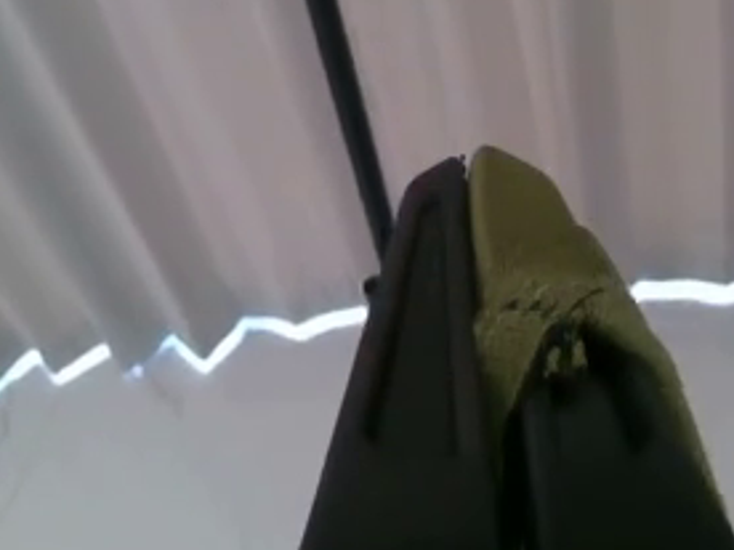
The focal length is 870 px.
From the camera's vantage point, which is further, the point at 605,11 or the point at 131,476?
the point at 131,476

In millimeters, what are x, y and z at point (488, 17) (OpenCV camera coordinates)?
(188, -395, 1290)

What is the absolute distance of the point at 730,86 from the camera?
1329mm

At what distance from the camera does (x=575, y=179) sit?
4.761 feet

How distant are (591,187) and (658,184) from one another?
122mm

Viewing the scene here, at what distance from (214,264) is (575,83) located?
78.7cm

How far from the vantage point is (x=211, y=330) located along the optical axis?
5.874ft

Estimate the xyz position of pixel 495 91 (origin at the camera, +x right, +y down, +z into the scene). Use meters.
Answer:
(0.212, -0.298, 1.377)

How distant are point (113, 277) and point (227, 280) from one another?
0.221 m

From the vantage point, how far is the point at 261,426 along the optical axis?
5.399 ft

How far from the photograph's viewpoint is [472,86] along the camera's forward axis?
1.377m

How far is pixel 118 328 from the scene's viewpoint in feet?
5.838

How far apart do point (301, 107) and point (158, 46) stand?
0.248m

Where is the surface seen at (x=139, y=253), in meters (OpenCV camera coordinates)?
(-0.426, -0.042, 1.649)

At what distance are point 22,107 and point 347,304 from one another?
0.693 meters

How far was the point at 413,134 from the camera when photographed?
1.455 m

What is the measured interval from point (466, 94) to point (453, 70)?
0.163 ft

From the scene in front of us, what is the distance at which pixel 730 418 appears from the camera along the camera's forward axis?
4.661 feet

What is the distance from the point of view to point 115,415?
1759 millimetres

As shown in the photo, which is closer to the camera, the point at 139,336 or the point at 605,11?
the point at 605,11

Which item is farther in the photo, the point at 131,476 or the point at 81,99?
the point at 131,476
